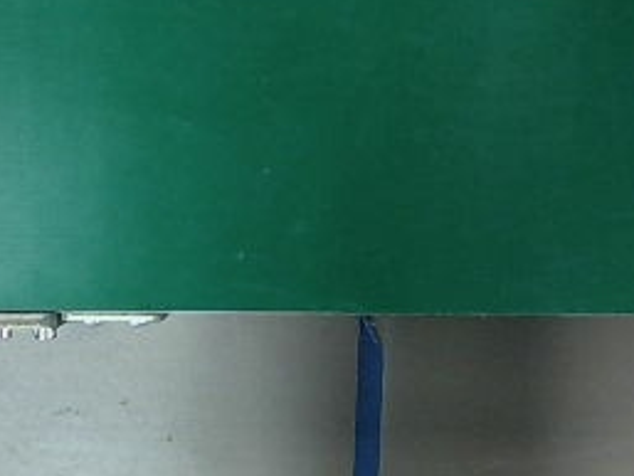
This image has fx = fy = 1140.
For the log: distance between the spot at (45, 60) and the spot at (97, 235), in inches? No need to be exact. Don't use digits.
Two inches
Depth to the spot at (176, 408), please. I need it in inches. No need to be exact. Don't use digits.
Seventeen inches
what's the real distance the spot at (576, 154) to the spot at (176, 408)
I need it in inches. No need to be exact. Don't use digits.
Seven inches
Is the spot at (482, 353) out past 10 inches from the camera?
Yes
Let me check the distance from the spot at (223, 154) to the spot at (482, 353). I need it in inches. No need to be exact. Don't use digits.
Six inches
